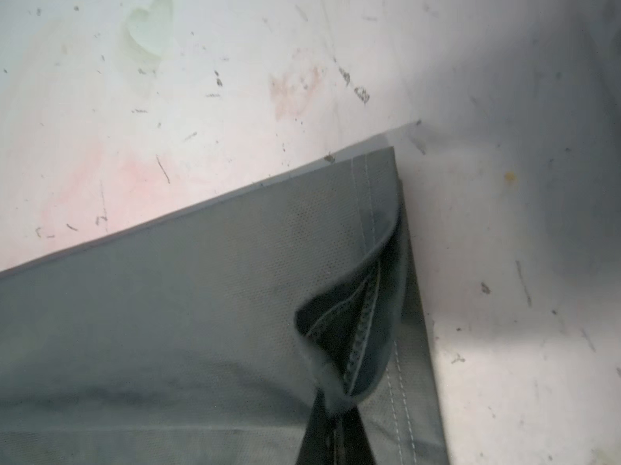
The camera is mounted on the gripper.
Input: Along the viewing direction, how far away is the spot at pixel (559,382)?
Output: ~10.0 cm
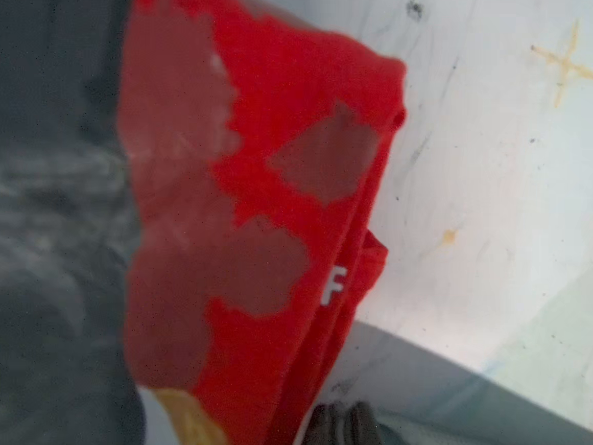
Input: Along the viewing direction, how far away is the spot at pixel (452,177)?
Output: ~11.5 cm
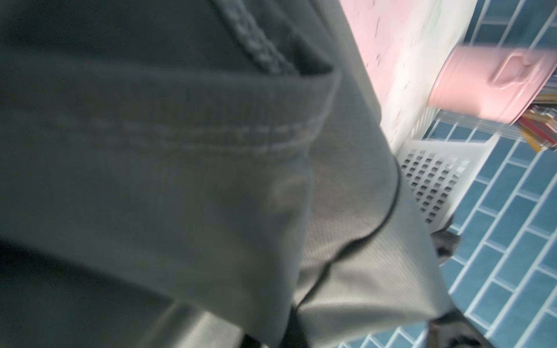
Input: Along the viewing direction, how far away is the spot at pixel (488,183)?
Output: ~46.8 cm
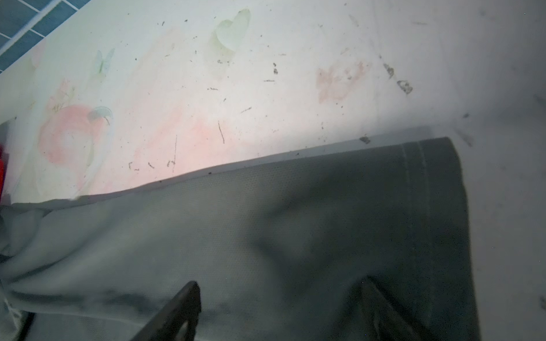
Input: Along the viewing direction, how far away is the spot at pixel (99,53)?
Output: ~25.2 cm
